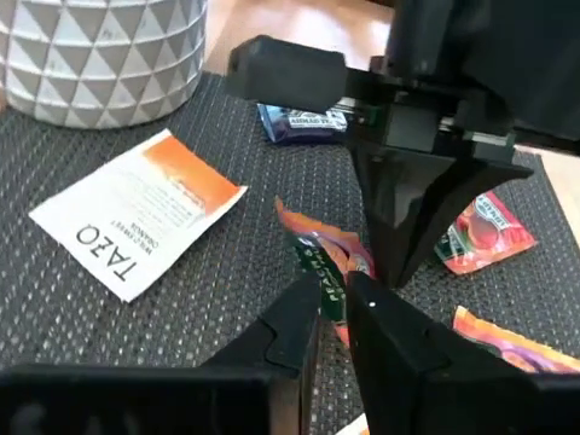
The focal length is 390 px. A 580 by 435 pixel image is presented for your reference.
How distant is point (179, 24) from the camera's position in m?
0.206

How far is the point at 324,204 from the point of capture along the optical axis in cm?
23.5

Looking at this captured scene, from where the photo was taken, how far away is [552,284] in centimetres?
24.0

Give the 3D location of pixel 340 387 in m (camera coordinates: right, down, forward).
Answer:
(0.022, 0.075, 0.172)

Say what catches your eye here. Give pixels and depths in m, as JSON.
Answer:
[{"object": "tilted orange-red sachet", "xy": [322, 256], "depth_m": 0.187}, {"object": "white-and-orange sachet", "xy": [141, 208], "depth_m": 0.196}]

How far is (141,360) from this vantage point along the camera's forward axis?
15.9 centimetres

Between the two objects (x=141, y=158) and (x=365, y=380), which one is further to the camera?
(x=141, y=158)

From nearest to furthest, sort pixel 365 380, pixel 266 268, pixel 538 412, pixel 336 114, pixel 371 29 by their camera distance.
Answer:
pixel 538 412 < pixel 365 380 < pixel 266 268 < pixel 336 114 < pixel 371 29

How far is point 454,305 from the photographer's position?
21.4cm

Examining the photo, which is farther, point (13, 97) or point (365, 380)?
point (13, 97)

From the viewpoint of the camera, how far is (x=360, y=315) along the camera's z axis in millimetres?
87

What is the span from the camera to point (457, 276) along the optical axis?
225 mm

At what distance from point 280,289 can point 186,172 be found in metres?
0.082

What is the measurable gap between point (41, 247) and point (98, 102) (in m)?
0.083

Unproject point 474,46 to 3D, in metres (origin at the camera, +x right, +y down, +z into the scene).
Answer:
(0.064, -0.059, 0.136)

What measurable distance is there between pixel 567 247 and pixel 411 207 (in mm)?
161

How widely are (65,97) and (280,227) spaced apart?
0.133 meters

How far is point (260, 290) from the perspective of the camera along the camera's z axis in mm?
190
